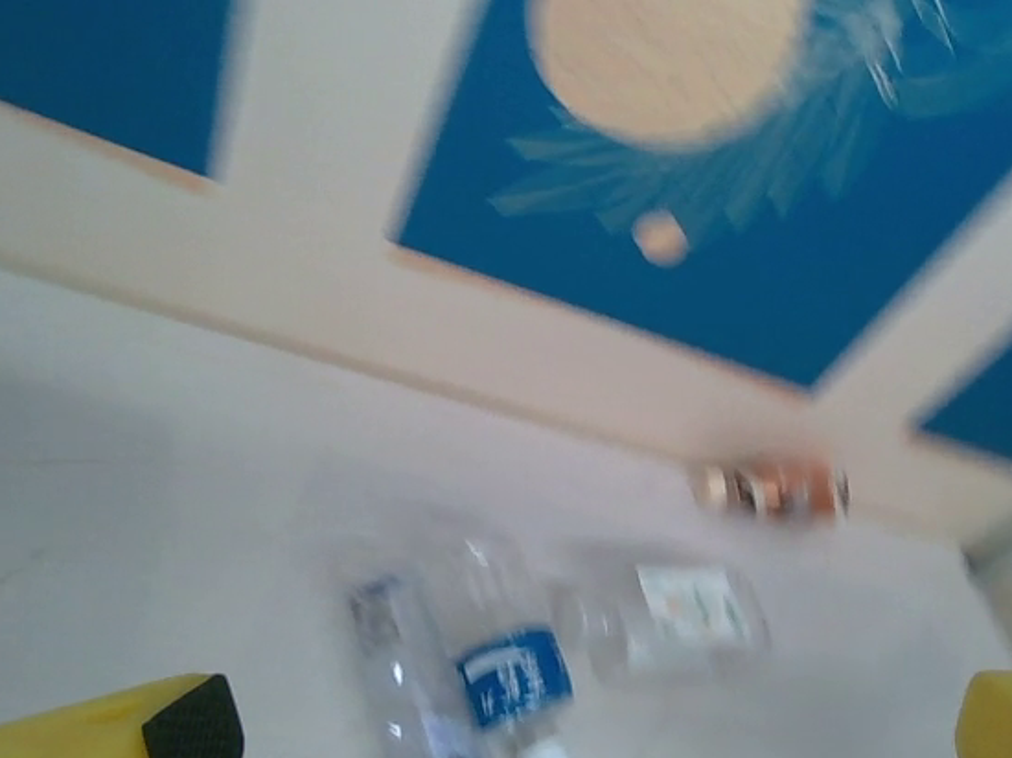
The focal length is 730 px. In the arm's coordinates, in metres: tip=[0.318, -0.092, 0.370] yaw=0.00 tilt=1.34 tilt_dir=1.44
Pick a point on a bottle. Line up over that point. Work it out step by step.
Bottle: at (438, 755)
Where the gripper would land: below the picture
Offset right in the picture ≈ 0.069 m
Offset up in the picture ≈ 0.141 m
Picture right, in the arm's axes = (cos(yaw), sin(yaw)) = (cos(0.00), sin(0.00)) = (1.000, 0.000)
Picture up, in the arm's axes = (-sin(yaw), cos(yaw)) = (0.000, 1.000)
Move = offset right * picture right + offset up * picture up = 0.069 * (1.000, 0.000) + 0.141 * (0.000, 1.000) = (0.069, 0.141) m
Goal = tip + move = (0.318, -0.092) + (0.069, 0.141) = (0.387, 0.049) m
Distance to move = sqrt(0.069^2 + 0.141^2) = 0.157 m
Already lined up (within 0.02 m)? 0.157 >= 0.02, so no
